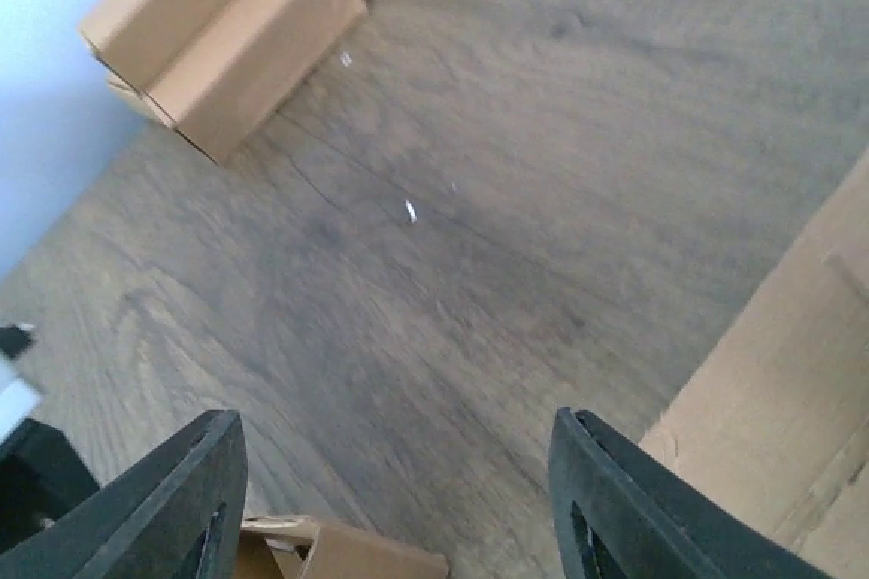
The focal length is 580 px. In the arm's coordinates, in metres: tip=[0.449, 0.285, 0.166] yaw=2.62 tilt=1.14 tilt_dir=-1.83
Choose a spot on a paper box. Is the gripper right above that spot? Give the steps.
Paper box: at (326, 555)
Spot straight below the gripper: (608, 560)
Error right in the picture ≈ -0.072 m
Error up in the picture ≈ -0.002 m
Picture right, in the arm's axes = (cos(yaw), sin(yaw)) = (cos(2.62), sin(2.62)) = (-0.867, 0.498)
Picture up, in the arm's axes = (-sin(yaw), cos(yaw)) = (-0.498, -0.867)
Move = error right · picture right + error up · picture up = -0.072 · (-0.867, 0.498) + (-0.002) · (-0.498, -0.867) = (0.063, -0.034) m
Goal = tip + move = (0.449, 0.285) + (0.063, -0.034) = (0.512, 0.251) m
Distance to move = √(0.063² + (-0.034)²) = 0.072 m
Lined up (within 0.02 m)? 0.072 ≥ 0.02, so no
